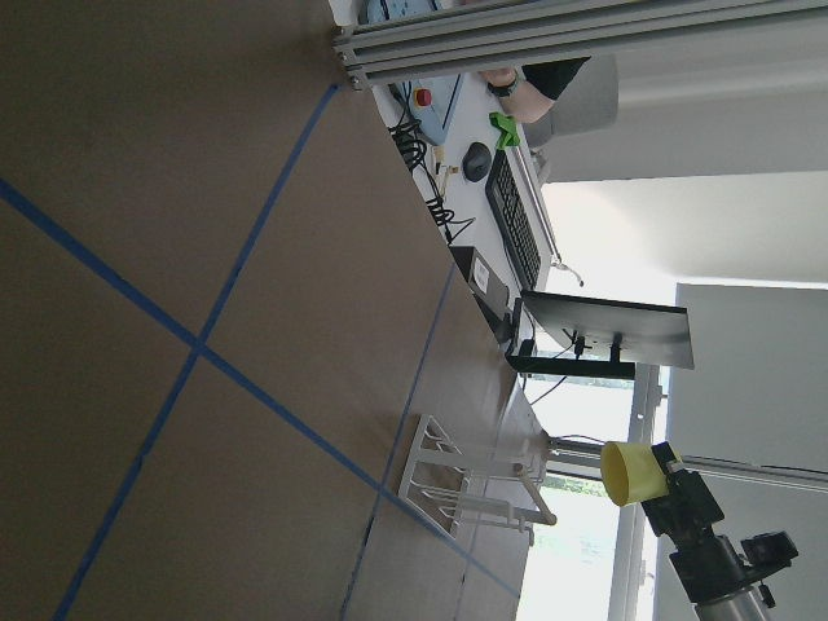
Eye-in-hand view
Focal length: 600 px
- how wide would u say the yellow IKEA cup is
[inches] Return JSON.
- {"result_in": 3.1}
